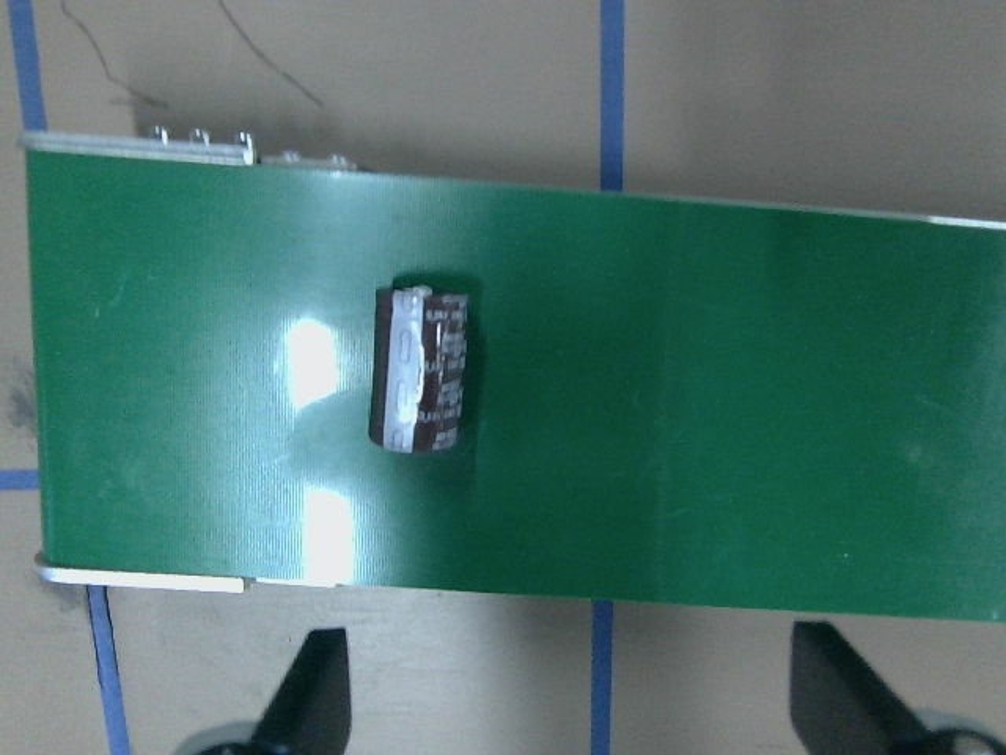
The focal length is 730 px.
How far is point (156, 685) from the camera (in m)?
0.358
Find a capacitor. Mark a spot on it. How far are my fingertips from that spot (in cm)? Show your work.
Where the fingertips would meet: at (563, 641), depth ≈ 16.0 cm
Capacitor: at (420, 346), depth ≈ 23.7 cm
Ahead = object depth − fingertip depth = 23.7 − 16.0 = 7.7 cm
Right of the fingertips ≈ -4.1 cm
Down from the fingertips ≈ -6.8 cm
Distance = √(ahead² + right² + down²) = √(7.7² + (-4.1)² + (-6.8)²) = 11.1 cm
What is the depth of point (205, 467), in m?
0.261
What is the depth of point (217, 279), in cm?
25.0
